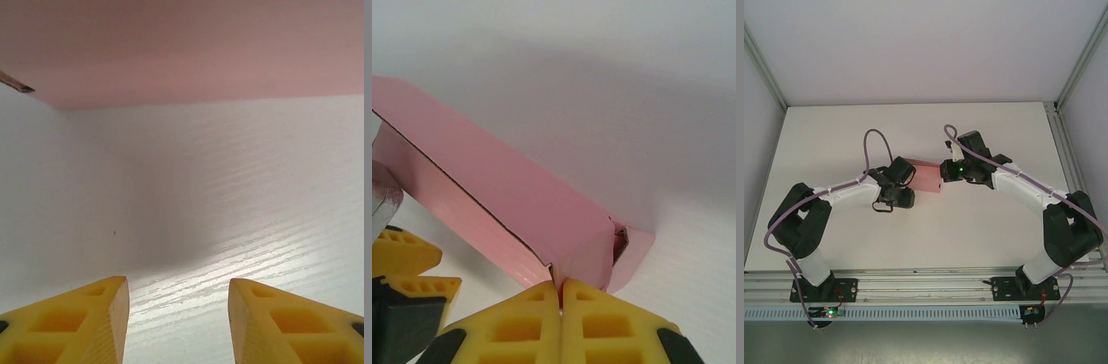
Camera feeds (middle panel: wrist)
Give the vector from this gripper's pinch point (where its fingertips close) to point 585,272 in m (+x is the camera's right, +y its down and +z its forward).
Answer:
(0.009, -0.003, 0.012)

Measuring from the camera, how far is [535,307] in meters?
0.074

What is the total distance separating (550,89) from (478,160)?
0.489 ft

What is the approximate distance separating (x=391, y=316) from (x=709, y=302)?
0.589 feet

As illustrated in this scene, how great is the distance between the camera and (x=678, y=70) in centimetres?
20.5

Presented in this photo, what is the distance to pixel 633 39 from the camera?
224mm

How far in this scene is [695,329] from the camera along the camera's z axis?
17.3 cm

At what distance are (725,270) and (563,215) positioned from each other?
12.5 centimetres

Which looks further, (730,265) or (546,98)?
(546,98)

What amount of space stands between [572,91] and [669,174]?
0.102 m

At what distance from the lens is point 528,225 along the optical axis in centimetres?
9.6

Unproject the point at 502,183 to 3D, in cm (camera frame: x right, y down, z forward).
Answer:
(-1.9, 0.1, 11.1)

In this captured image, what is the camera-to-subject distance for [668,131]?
0.659ft

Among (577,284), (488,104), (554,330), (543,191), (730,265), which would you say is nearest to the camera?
(554,330)

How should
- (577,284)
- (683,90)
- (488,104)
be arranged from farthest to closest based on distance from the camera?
(488,104)
(683,90)
(577,284)

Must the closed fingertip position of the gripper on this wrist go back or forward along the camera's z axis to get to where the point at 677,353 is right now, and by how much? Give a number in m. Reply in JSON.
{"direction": "back", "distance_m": 0.038}

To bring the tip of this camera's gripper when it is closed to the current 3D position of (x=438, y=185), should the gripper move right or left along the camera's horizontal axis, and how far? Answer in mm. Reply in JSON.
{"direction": "left", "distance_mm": 61}

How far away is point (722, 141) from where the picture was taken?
185 millimetres

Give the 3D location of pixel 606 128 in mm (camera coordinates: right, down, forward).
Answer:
(39, -40, 221)

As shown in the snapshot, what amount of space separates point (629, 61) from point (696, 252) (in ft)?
0.473

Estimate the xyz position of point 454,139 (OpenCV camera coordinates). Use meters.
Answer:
(-0.043, -0.018, 0.127)

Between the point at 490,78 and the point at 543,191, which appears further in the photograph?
the point at 490,78

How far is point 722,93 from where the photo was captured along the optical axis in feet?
0.624

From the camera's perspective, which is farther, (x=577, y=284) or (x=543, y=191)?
(x=543, y=191)

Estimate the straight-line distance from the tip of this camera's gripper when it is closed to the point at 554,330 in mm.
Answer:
30

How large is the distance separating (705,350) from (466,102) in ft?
0.894

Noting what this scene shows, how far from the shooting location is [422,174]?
155 millimetres
